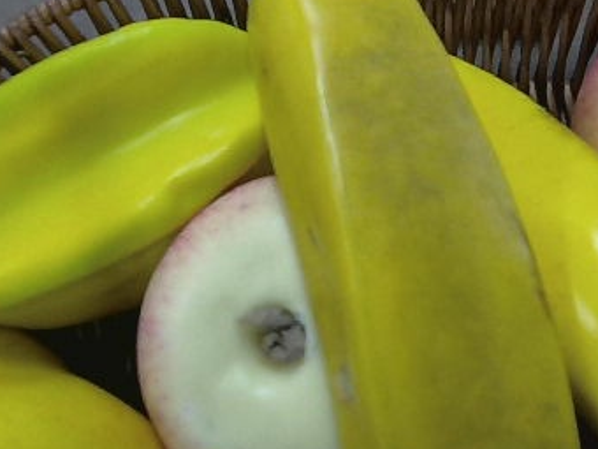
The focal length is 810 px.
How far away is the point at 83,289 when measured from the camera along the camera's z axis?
0.619 feet

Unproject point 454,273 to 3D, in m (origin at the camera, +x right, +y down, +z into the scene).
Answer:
(0.026, 0.008, 0.135)

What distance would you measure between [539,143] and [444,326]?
0.175 feet

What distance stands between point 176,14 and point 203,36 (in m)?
0.04

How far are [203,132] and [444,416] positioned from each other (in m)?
0.09

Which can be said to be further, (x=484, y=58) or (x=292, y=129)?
(x=484, y=58)

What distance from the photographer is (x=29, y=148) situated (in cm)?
18.9

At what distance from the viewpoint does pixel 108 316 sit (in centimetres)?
20.2

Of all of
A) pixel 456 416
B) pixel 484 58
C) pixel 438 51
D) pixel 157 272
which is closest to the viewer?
pixel 456 416

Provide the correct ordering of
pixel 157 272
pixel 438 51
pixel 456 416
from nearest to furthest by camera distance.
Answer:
pixel 456 416, pixel 438 51, pixel 157 272

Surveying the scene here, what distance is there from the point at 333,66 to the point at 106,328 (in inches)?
3.80

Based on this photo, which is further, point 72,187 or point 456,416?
point 72,187

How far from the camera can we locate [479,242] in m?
0.14

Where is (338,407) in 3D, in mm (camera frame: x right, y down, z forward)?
(7, 32, 147)

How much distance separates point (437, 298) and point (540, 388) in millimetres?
23

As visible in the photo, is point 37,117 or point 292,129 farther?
point 37,117

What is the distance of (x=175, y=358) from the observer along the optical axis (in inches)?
6.71

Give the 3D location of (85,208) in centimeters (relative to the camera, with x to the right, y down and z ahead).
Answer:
(-4.7, -0.4, 18.5)

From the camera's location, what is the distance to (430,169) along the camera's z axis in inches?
5.46

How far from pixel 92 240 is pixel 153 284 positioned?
17 millimetres

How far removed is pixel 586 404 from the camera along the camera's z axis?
14.5cm

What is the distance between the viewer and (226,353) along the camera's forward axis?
0.17 meters

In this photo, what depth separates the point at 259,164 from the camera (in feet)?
0.63
